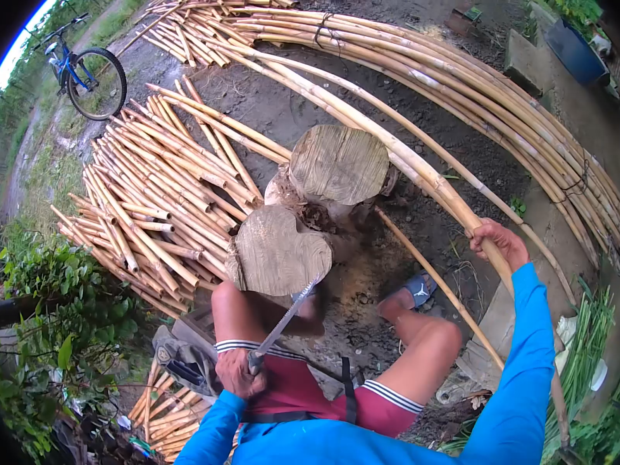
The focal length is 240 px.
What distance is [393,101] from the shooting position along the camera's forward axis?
37.77 inches

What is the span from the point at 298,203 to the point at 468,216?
40.6cm

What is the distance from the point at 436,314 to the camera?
0.86m

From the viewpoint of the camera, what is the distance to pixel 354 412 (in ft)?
1.31

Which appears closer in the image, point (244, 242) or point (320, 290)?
point (244, 242)

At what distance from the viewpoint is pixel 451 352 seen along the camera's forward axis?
41.0cm

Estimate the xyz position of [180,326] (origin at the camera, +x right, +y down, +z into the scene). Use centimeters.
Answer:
(-35.0, 24.5, 53.1)

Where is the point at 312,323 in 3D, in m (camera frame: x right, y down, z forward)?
(0.007, 0.320, 0.801)

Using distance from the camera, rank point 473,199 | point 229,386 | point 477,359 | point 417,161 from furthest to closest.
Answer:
point 473,199 → point 477,359 → point 417,161 → point 229,386

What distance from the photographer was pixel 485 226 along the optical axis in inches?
14.75

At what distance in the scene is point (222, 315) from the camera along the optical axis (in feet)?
1.62

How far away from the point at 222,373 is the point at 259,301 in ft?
0.72

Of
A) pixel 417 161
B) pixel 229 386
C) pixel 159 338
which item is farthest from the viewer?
pixel 159 338

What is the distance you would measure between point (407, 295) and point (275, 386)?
61.8 centimetres

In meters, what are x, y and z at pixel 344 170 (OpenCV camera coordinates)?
(0.076, -0.142, 0.522)

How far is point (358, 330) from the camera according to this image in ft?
3.06

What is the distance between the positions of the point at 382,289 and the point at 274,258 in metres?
0.58

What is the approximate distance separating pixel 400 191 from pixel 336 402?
2.677 ft

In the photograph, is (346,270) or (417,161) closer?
(417,161)

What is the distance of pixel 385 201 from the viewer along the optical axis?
91.5 centimetres

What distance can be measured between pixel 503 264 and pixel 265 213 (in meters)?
0.54

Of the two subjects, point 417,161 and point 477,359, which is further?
point 477,359

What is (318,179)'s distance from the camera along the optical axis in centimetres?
51.1
